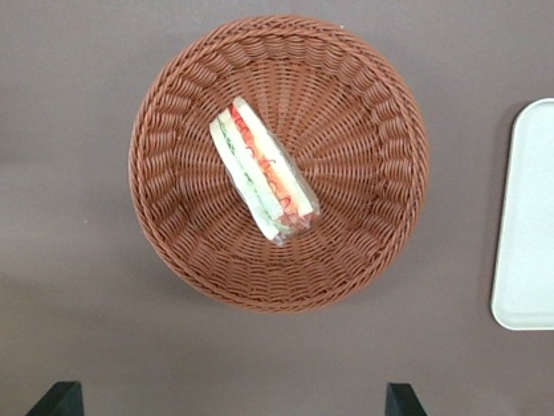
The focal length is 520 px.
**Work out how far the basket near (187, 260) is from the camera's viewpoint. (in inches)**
21.1 inches

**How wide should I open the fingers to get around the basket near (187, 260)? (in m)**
0.292 meters

